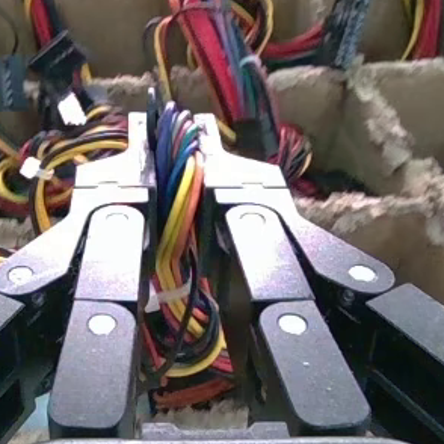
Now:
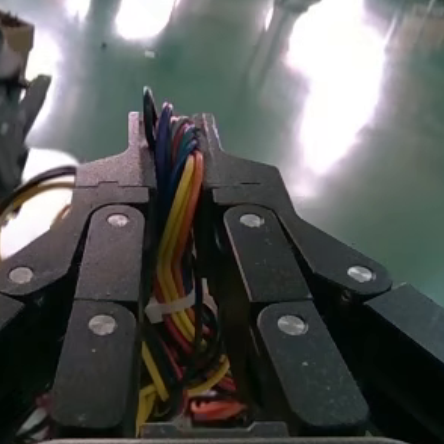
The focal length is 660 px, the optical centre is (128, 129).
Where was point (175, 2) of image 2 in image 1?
out of view
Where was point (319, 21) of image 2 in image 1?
out of view
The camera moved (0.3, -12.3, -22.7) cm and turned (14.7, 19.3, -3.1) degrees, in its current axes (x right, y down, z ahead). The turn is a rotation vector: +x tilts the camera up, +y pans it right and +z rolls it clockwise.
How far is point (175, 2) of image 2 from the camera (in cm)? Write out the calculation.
Same point in image 1: out of view, so can't triangulate
Estimated depth ≈ 548.4 cm
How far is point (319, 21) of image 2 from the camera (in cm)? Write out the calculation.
Same point in image 1: out of view, so can't triangulate
Estimated depth ≈ 611.9 cm
